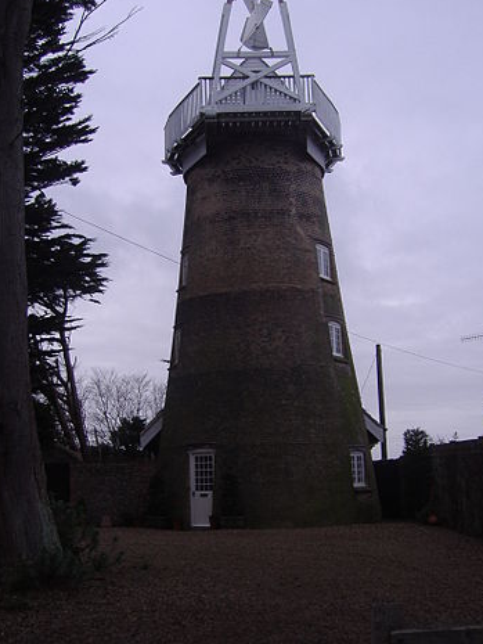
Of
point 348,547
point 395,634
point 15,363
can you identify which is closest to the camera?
point 395,634

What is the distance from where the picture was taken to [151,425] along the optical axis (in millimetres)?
28195

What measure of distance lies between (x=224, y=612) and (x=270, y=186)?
17.1 m

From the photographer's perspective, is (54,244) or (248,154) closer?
(54,244)

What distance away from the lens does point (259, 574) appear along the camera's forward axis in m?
12.6

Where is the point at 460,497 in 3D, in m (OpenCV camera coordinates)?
(5.54, 4.46, 21.24)

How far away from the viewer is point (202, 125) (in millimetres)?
24763

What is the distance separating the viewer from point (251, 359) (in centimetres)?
2351

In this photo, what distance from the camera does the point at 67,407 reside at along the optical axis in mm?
39804

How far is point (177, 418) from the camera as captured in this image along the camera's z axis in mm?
24787

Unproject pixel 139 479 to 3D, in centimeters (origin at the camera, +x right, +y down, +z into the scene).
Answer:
(-320, 493, 2603)

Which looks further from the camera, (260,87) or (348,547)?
(260,87)

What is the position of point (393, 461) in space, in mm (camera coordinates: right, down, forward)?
(5099, 4683, 28034)

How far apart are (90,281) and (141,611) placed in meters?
12.5

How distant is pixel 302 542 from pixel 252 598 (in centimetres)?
796

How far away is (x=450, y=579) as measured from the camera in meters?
12.2

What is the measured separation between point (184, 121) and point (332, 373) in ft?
29.6

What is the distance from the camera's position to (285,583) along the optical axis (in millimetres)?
11548

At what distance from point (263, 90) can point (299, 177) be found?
280 centimetres

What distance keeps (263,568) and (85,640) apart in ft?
17.7

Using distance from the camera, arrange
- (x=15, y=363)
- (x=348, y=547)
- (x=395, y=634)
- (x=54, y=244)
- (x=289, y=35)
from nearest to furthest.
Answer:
(x=395, y=634)
(x=15, y=363)
(x=348, y=547)
(x=54, y=244)
(x=289, y=35)

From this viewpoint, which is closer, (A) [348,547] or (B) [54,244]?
(A) [348,547]

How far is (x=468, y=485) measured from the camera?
20442 millimetres
